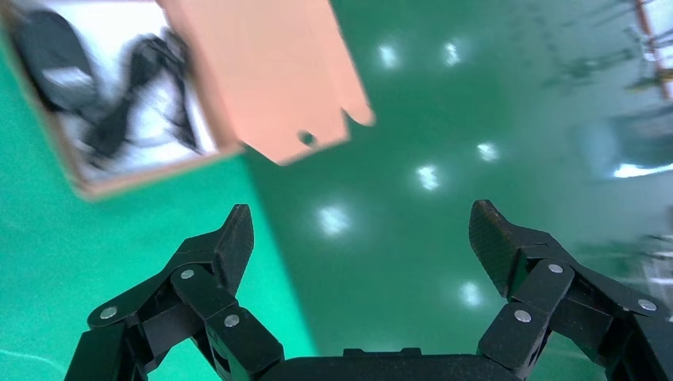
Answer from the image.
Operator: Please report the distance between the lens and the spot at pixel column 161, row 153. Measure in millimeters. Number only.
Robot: 423
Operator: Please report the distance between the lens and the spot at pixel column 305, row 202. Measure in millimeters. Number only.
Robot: 536
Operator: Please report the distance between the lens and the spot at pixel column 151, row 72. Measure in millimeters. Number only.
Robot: 434
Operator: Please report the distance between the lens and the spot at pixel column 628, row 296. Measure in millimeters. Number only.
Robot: 91
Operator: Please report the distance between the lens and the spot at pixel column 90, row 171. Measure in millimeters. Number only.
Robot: 376
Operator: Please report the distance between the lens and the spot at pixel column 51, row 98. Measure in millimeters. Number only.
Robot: 363
